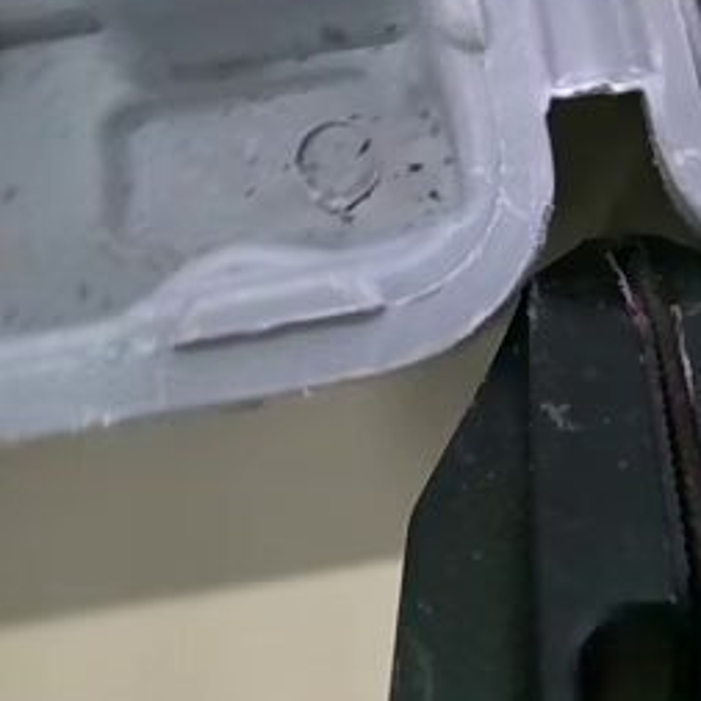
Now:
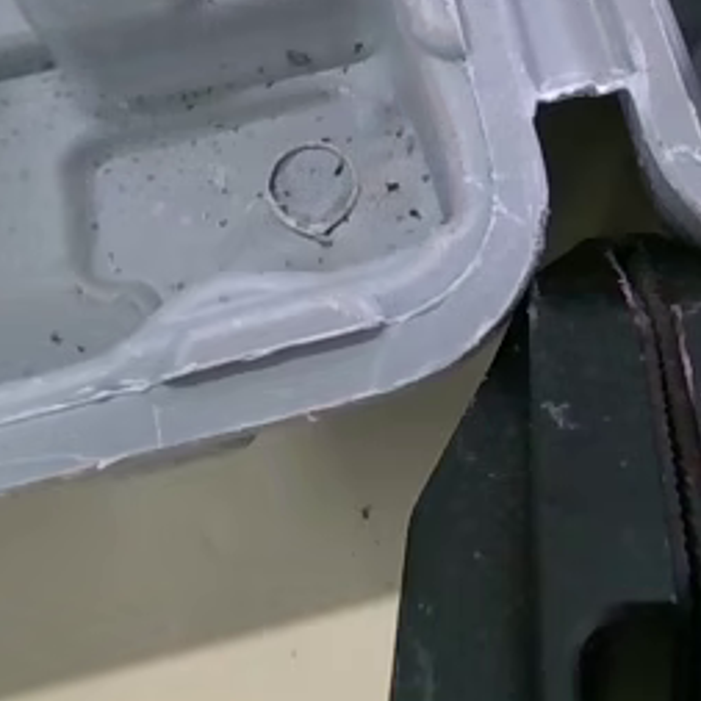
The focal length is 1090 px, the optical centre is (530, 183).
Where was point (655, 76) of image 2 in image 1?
[671, 78]
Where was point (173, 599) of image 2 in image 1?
[178, 550]
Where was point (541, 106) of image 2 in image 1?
[555, 102]
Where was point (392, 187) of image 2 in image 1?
[414, 167]
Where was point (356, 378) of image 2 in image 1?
[352, 357]
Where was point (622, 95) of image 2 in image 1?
[639, 94]
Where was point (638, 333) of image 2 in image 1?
on the gripper
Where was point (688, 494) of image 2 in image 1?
on the gripper
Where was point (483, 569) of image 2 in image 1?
on the gripper
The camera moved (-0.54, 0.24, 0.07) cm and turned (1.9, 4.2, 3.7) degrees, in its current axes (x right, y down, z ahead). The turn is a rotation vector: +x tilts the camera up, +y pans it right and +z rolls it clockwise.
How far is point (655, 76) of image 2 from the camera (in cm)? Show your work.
Same point in image 1: (671, 78)
Lens distortion: small
Without the rotation = (671, 78) rotated by (-1.9, -4.2, -3.7) degrees = (584, 109)
Shift in x = 584 − 655 = -71 px
Pixels from centre = 584 − 530 = 54 px
Depth = (focal length × move right − pixels from centre × move ahead) / shift = (1090 × (-0.54) − 54 × 0.07) / (-71) = (-588.6 − 3.78) / (-71) = -592.38 / (-71) = 8.3 cm
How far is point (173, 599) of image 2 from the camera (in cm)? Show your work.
Same point in image 1: (178, 550)
Lens distortion: small
Without the rotation = (178, 550) rotated by (-1.9, -4.2, -3.7) degrees = (109, 627)
Shift in x = 109 − 173 = -64 px
Pixels from centre = 109 − 530 = -421 px
Depth = (focal length × move right − pixels from centre × move ahead) / shift = (1090 × (-0.54) − (-421) × 0.07) / (-64) = (-588.6 − (-29.47)) / (-64) = -559.13 / (-64) = 8.7 cm
